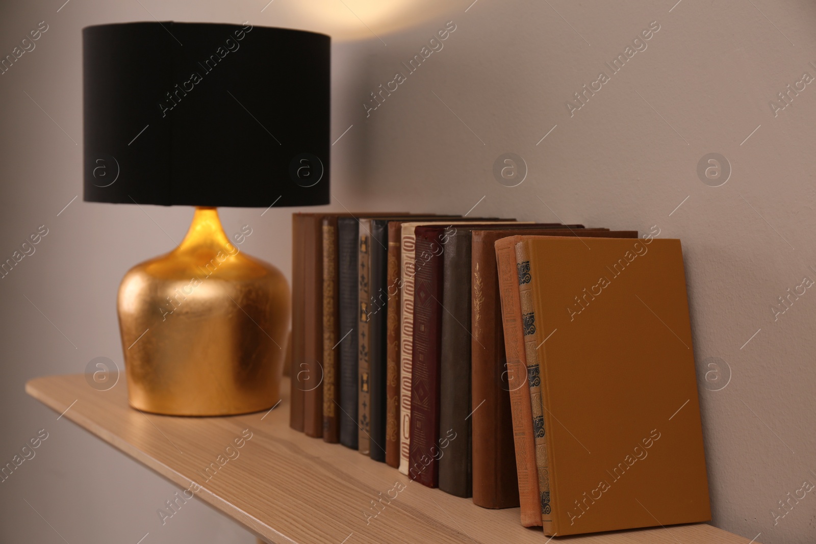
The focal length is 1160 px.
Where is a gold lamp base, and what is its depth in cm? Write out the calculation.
Position in the image: (203, 328)
Edge pixels: (198, 414), (211, 209)
Size in pixels = √((211 - 198)² + (414 - 209)²) = 205 px
True size ≈ 20.7 cm
Depth = focal length × true size / size in pixels = 1160 × 20.7 / 205 = 117.1 cm
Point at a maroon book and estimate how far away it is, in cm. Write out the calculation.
Position in the image: (428, 359)
Edge pixels: (423, 484), (430, 227)
Size in pixels = √((430 - 423)² + (484 - 227)²) = 257 px
True size ≈ 20.8 cm
Depth = focal length × true size / size in pixels = 1160 × 20.8 / 257 = 93.9 cm
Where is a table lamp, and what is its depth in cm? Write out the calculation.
Position in the image: (206, 162)
Edge pixels: (203, 413), (206, 25)
Size in pixels = √((206 - 203)² + (413 - 25)²) = 388 px
True size ≈ 38.4 cm
Depth = focal length × true size / size in pixels = 1160 × 38.4 / 388 = 114.8 cm
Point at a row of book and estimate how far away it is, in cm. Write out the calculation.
Position in the image: (489, 362)
Edge pixels: (294, 287), (698, 434)
Size in pixels = √((698 - 294)² + (434 - 287)²) = 430 px
True size ≈ 33.0 cm
Depth = focal length × true size / size in pixels = 1160 × 33.0 / 430 = 89.0 cm
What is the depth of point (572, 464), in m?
0.839
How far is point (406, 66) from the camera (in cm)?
122.3
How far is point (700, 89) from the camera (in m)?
0.907
